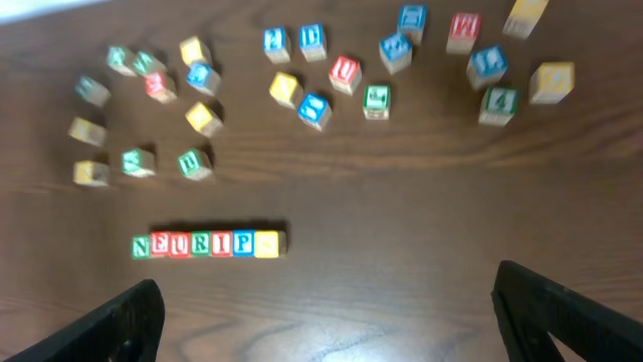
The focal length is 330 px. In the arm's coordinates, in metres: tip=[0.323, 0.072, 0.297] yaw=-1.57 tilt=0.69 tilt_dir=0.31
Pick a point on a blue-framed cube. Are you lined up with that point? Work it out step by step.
Blue-framed cube: at (313, 112)
Where the gripper would land, going straight down: (382, 266)
Error right in the image ≈ -0.075 m
Error up in the image ≈ 0.184 m
Image right, in the arm's axes = (cos(yaw), sin(yaw)) = (cos(-1.57), sin(-1.57)) = (0.001, -1.000)
Image up, in the arm's axes = (-sin(yaw), cos(yaw)) = (1.000, 0.001)
Move = error right × image right + error up × image up = -0.075 × (0.001, -1.000) + 0.184 × (1.000, 0.001) = (0.184, 0.075) m
New position = tip + move = (0.323, 0.072) + (0.184, 0.075) = (0.507, 0.147) m
Length of the move = √(0.184² + 0.075²) = 0.199 m
Lined up (within 0.02 m)? 0.199 ≥ 0.02, so no
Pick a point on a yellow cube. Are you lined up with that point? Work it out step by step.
Yellow cube: at (286, 92)
Where the gripper would land, going straight down: (382, 266)
Error right in the image ≈ -0.112 m
Error up in the image ≈ 0.215 m
Image right, in the arm's axes = (cos(yaw), sin(yaw)) = (cos(-1.57), sin(-1.57)) = (0.001, -1.000)
Image up, in the arm's axes = (-sin(yaw), cos(yaw)) = (1.000, 0.001)
Move = error right × image right + error up × image up = -0.112 × (0.001, -1.000) + 0.215 × (1.000, 0.001) = (0.215, 0.112) m
New position = tip + move = (0.323, 0.072) + (0.215, 0.112) = (0.538, 0.184) m
Length of the move = √(0.215² + 0.112²) = 0.242 m
Lined up (within 0.02 m)? 0.242 ≥ 0.02, so no
